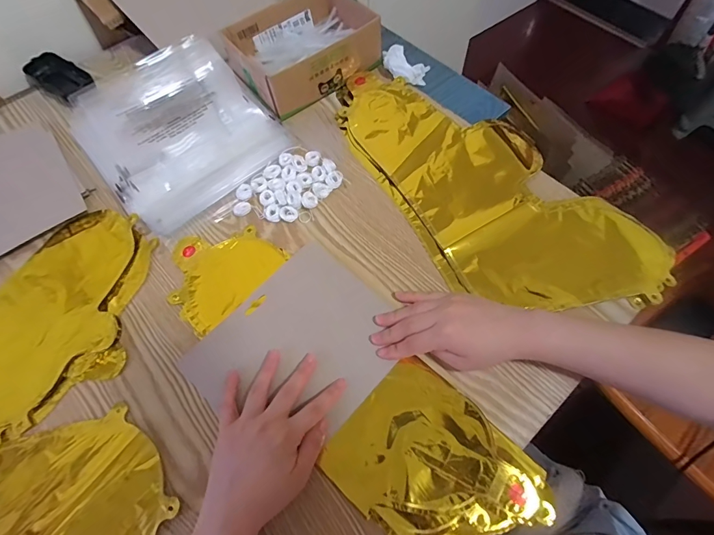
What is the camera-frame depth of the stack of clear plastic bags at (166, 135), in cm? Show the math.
Edges: (103, 177), (239, 80)
Physical size parallel to the image plane ~ 22.4 cm
Size in the image = sqrt((239 - 103)**2 + (177 - 80)**2) = 167 px
Focal length ~ 390 px
Depth = focal length * physical size / size in the image = 390 * 22.4 / 167 = 52.3 cm
